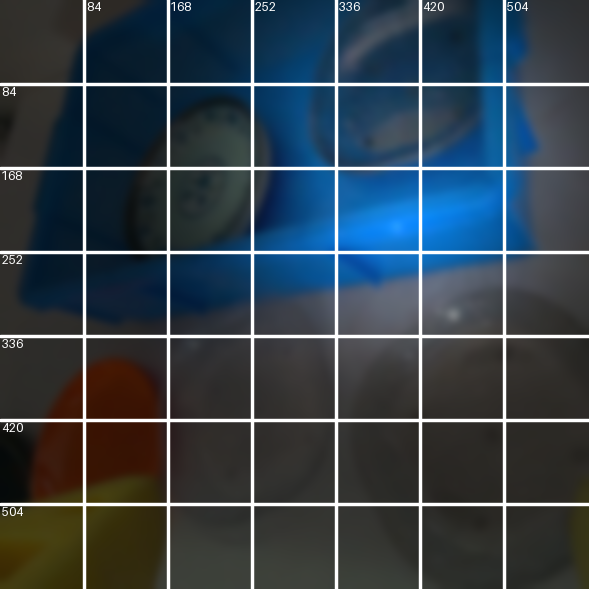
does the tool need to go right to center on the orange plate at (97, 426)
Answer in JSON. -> {"answer": false}
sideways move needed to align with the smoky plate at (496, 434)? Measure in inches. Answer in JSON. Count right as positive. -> {"right_in": 2.7}
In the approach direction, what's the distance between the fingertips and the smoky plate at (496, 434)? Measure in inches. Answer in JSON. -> {"answer_in": 6.7}
